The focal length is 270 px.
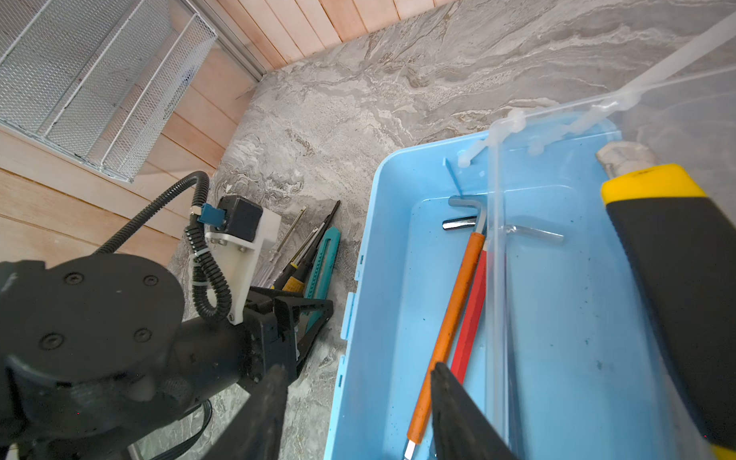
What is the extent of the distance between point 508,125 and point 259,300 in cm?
21.5

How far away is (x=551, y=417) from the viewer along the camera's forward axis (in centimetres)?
17.7

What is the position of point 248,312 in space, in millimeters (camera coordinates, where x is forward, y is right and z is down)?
(201, -92, 59)

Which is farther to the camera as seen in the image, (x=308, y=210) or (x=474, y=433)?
(x=308, y=210)

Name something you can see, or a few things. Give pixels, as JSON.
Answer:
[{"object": "clear lid", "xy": [569, 323]}, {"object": "yellow-black knife handle", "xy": [684, 303]}]

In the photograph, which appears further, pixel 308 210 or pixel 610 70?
pixel 308 210

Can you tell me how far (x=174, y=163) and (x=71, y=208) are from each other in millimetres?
197

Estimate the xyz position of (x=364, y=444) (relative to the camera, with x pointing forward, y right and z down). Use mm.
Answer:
(194, -4, 144)

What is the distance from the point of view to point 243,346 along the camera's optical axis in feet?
0.667

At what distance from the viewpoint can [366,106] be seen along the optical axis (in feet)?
1.302

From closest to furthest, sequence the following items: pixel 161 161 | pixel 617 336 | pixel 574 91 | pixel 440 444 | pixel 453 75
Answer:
pixel 440 444 → pixel 617 336 → pixel 574 91 → pixel 453 75 → pixel 161 161

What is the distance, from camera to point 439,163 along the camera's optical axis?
229mm

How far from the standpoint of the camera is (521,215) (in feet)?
0.757

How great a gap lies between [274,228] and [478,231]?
17.4cm

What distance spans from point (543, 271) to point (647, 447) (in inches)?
3.86

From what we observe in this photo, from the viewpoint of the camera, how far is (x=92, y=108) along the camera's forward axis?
1.453 ft

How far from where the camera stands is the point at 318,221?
0.357 m

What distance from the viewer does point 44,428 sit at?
10.8cm
